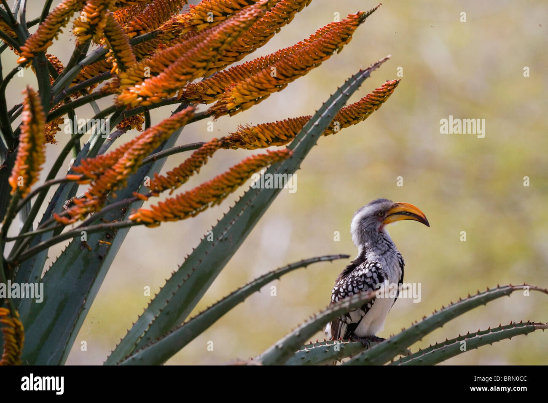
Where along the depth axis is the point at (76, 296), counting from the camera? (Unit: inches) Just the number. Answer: 48.9
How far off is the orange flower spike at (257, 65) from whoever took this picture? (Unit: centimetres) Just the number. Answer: 126.8
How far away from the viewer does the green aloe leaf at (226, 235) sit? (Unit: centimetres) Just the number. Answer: 117.6
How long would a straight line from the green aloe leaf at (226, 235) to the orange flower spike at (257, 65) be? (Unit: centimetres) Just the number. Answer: 26.7
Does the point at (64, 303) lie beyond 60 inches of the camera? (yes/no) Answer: No.
